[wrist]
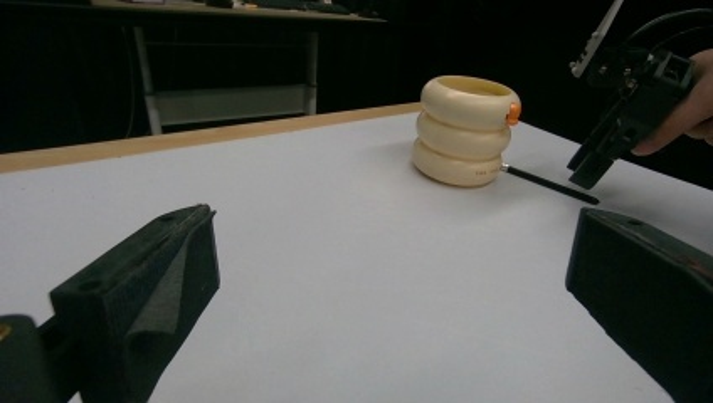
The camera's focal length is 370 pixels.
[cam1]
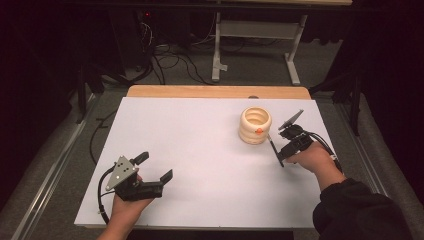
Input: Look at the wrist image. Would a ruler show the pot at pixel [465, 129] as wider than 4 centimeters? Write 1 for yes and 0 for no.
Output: 1
